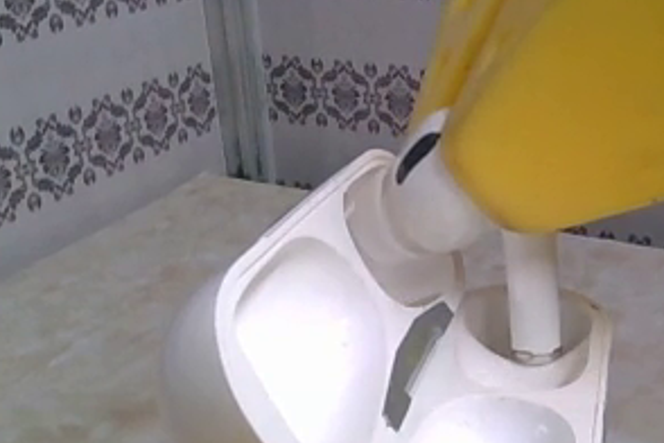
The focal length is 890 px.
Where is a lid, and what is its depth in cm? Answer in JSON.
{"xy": [278, 362], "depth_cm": 7.6}
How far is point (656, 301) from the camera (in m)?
0.630
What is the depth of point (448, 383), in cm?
9.3
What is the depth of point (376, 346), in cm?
8.9
